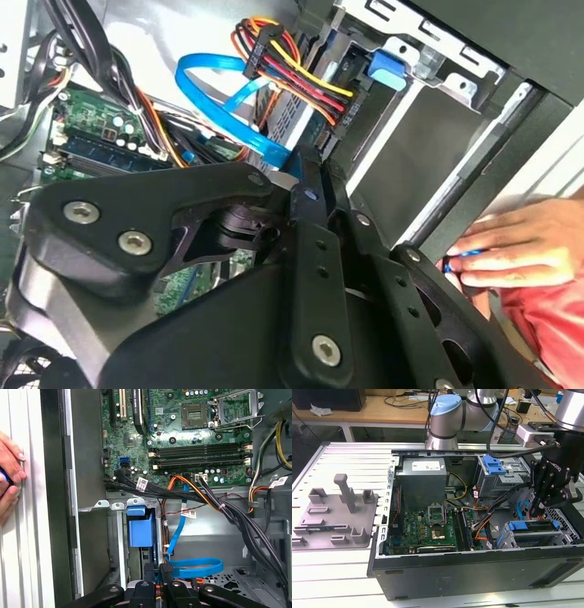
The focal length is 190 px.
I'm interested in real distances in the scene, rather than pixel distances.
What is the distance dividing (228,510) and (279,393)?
6.30 inches

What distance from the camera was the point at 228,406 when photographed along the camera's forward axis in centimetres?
30.3

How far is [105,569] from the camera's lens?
0.997 ft

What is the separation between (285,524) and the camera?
0.228 meters

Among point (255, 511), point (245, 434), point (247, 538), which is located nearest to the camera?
point (247, 538)

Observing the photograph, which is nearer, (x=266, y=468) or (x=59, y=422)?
(x=59, y=422)

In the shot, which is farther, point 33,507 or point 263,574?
point 33,507

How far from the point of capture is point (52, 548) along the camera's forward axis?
17.6 centimetres

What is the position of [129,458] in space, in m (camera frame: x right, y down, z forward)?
(-0.029, -0.067, 0.318)

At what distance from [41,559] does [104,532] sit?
0.510 ft

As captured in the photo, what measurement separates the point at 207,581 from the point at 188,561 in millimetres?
105

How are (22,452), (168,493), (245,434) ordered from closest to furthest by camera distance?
1. (168,493)
2. (245,434)
3. (22,452)

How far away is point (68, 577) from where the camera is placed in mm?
176

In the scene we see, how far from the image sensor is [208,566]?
0.681ft

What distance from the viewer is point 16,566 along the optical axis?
1.235 ft

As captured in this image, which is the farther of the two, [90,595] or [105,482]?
[105,482]

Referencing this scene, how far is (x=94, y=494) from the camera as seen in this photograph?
27.1 centimetres

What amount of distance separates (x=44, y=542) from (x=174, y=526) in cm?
25.6

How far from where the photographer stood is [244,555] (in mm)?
267

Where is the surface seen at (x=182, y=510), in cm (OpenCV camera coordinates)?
(5.1, 1.7, 26.9)

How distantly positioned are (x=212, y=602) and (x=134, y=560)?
0.327 feet

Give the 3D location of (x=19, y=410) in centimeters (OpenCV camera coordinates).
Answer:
(-24.9, -17.3, 36.7)

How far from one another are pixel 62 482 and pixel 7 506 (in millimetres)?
254
